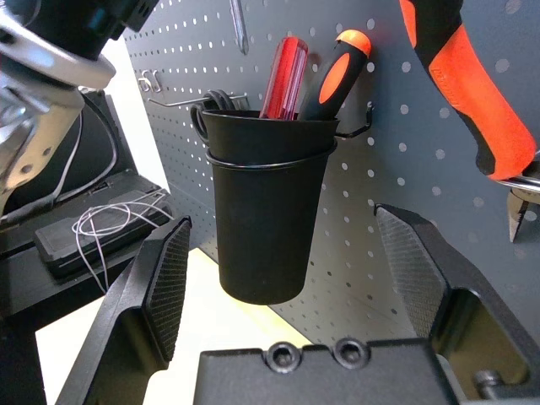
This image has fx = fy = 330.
distance from the point at column 292, row 224 to the point at column 261, row 96? Measure in mm. Format: JSON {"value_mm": 136}
Which of the point at column 183, row 50 and the point at column 292, row 224 is at the front, depth-wise? Format: JSON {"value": "point at column 292, row 224"}
Determine whether the point at column 481, row 211 is positioned at a distance of less than 80 millimeters from the camera. Format: JSON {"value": false}
Need depth of the point at column 388, row 89 from the camera. Measure in mm. Format: JSON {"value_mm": 196}
What's the as-the-crow-flies distance from the point at column 481, row 211 to the point at column 388, row 89? Measure in mm. Format: JSON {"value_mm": 86}
How far from the camera would you say the point at column 159, row 25 is? Measure in mm. Format: JSON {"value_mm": 390}
